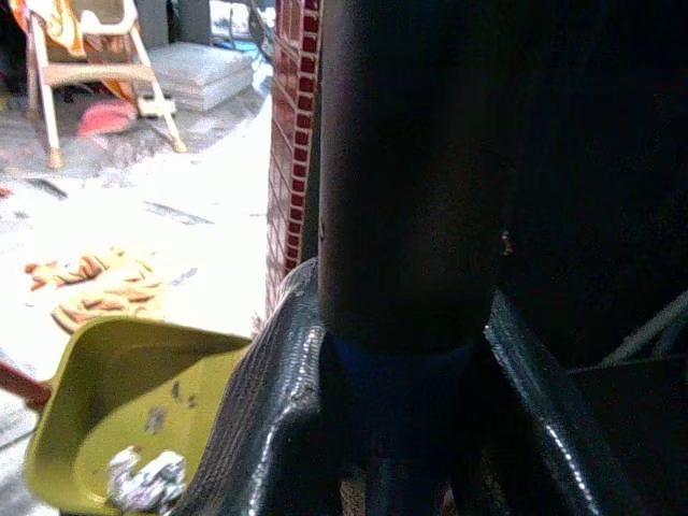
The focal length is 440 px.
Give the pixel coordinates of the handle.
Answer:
[404,214]

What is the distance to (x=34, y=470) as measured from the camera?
0.550 metres

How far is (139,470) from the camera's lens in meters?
0.656

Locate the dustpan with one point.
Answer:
(119, 409)

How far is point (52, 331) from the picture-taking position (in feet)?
3.509

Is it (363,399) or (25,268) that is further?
(25,268)

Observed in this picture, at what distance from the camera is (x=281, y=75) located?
0.516m

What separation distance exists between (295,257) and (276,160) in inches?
5.32

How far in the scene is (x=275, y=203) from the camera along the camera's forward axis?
61.2cm

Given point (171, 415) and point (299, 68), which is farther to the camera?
point (171, 415)

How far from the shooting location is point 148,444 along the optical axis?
66.2 cm

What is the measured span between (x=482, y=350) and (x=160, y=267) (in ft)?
4.505

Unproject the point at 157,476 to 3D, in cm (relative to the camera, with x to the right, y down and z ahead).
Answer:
(-27.7, 33.7, 65.4)

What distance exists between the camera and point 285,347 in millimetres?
61

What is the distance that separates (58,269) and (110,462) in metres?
0.756

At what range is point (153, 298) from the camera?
1.187 metres

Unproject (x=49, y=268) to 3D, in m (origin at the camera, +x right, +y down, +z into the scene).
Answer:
(-0.819, 0.047, 1.226)

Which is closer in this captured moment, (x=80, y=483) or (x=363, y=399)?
(x=363, y=399)
